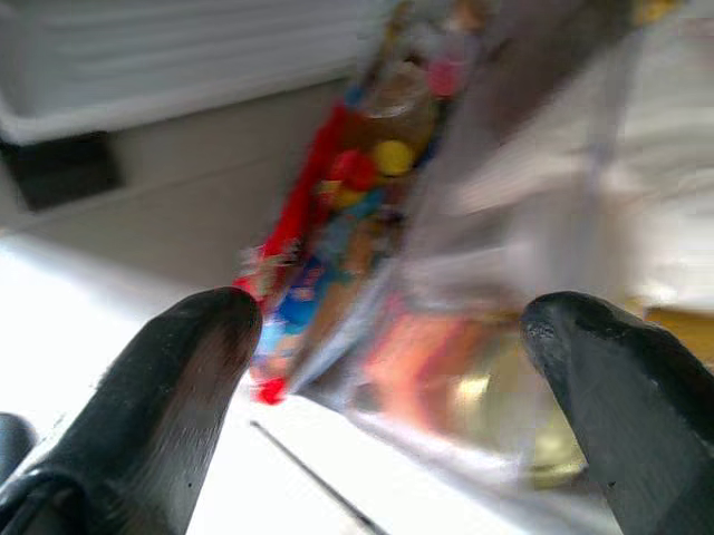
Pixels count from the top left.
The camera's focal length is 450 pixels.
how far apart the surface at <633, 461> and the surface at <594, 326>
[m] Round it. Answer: They're about 0.02 m apart.
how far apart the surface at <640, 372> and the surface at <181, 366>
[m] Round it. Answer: They're about 0.07 m apart.
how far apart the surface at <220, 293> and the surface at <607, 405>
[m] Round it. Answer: They're about 0.07 m apart.
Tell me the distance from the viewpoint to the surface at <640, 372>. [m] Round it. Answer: Roughly 0.07 m from the viewpoint.
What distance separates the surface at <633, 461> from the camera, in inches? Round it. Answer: 3 in from the camera.
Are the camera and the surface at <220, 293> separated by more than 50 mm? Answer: yes
